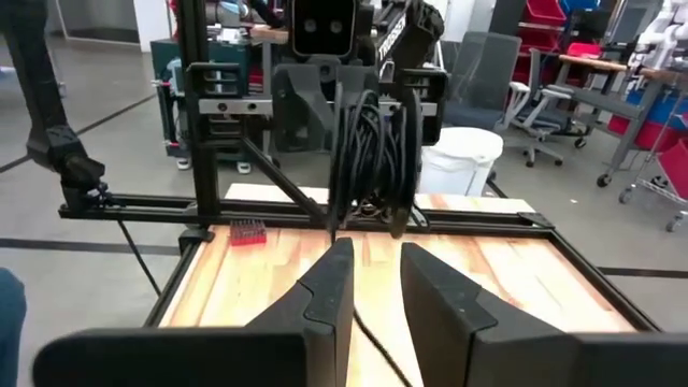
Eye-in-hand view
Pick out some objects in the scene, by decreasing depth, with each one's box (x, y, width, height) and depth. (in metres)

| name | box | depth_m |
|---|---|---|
| red plastic bin | [518, 28, 40, 27] | 4.044 |
| red plastic bin | [567, 43, 35, 15] | 3.647 |
| red plastic bin | [514, 54, 17, 19] | 3.630 |
| gray office chair | [505, 48, 68, 119] | 3.351 |
| wooden desk | [558, 55, 70, 17] | 3.201 |
| red plastic bin | [608, 116, 80, 37] | 2.821 |
| blue plastic bin | [626, 90, 62, 41] | 2.735 |
| white trash bin | [418, 127, 85, 70] | 1.774 |
| wooden desk | [160, 184, 473, 203] | 0.550 |

